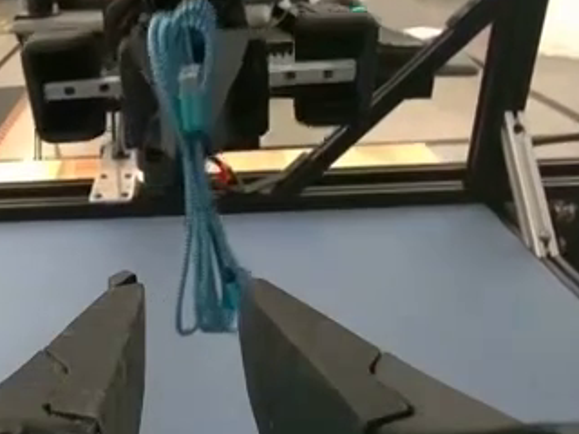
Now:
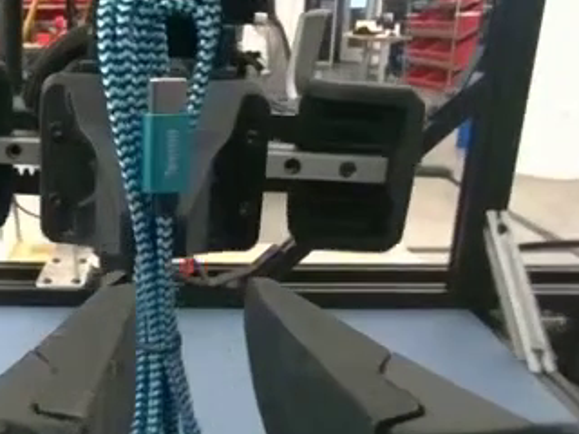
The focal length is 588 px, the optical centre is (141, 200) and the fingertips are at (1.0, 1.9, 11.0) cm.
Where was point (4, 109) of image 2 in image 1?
[94, 61]
